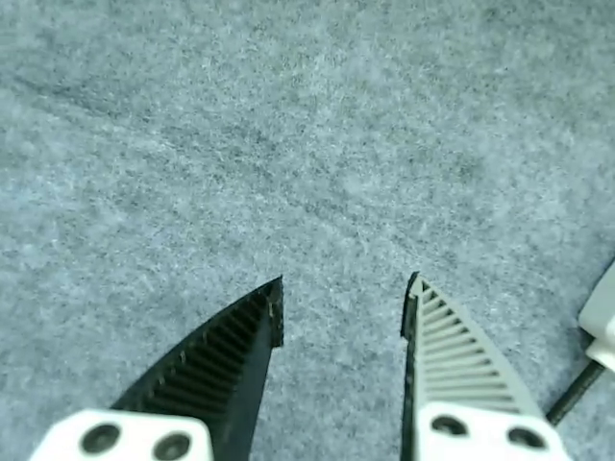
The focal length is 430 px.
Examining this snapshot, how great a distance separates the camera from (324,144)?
15.4cm

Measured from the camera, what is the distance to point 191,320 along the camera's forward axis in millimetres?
150

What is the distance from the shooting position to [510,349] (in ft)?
0.527

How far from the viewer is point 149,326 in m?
0.149

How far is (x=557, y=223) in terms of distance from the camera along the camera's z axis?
0.531 feet

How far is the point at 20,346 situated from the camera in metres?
0.146

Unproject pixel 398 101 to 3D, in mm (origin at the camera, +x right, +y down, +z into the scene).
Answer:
(33, -47, 156)

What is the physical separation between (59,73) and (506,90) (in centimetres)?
15.7

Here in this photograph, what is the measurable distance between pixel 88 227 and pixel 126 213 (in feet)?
0.043

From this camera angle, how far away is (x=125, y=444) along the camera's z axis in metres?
0.069

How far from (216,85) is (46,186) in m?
0.066

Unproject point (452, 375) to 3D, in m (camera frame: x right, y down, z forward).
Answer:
(0.030, 0.029, 0.089)

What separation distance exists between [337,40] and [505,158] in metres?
0.075

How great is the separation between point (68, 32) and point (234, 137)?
66 mm

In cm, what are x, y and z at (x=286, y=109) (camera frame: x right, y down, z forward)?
(-0.7, -4.3, 15.3)

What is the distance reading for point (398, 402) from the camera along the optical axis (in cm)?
15.7

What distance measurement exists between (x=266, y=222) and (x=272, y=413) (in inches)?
2.65

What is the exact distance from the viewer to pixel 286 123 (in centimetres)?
15.3
